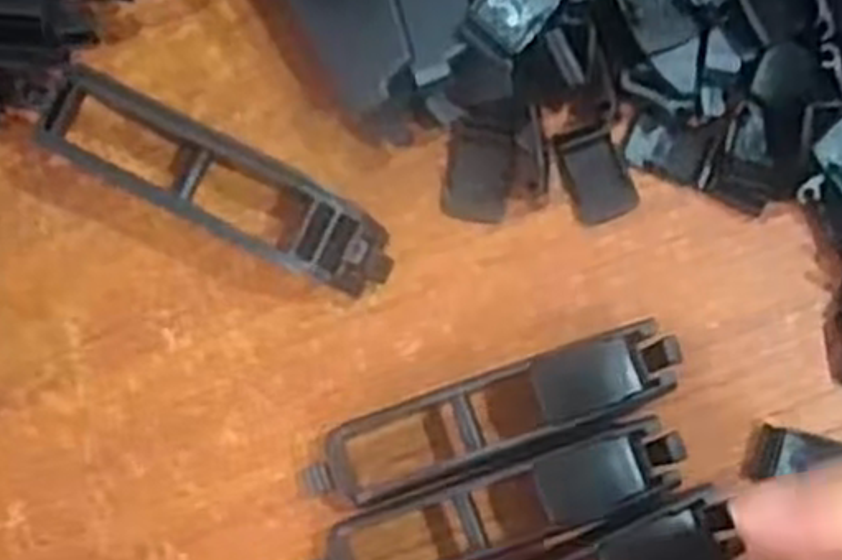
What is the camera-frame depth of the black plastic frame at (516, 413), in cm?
24.2
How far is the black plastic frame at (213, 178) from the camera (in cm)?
24.3
